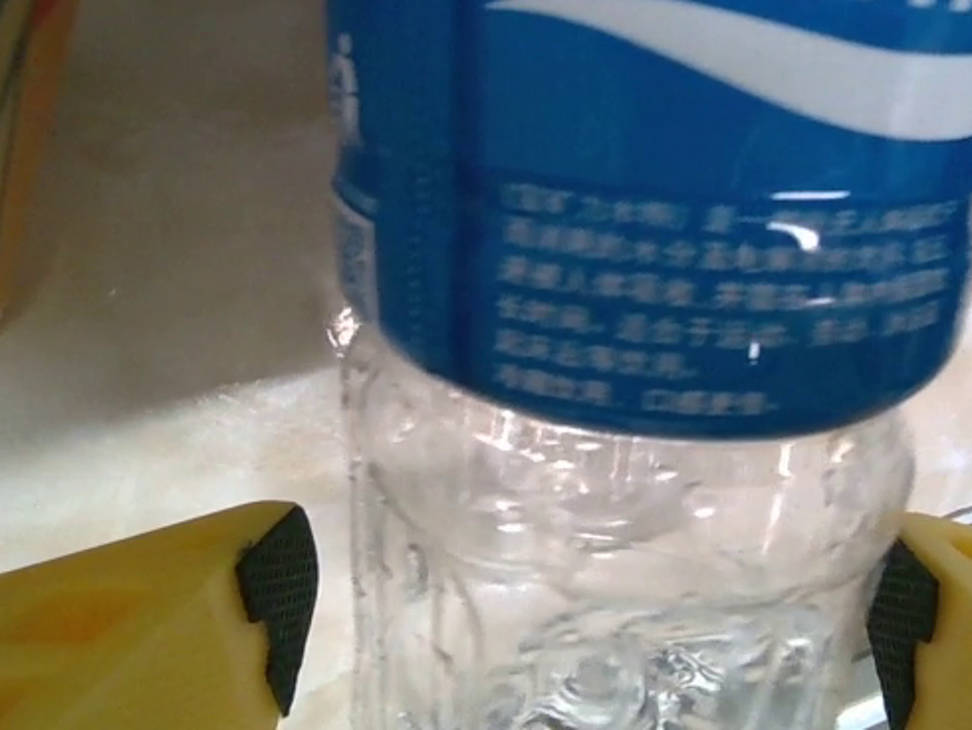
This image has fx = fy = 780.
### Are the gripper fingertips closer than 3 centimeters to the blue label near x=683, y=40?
no

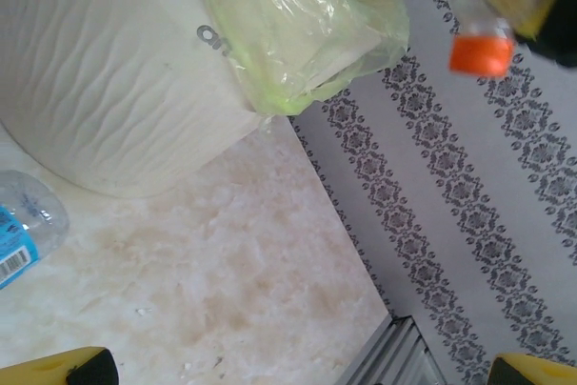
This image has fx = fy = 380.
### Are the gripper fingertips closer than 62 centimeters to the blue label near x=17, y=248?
yes

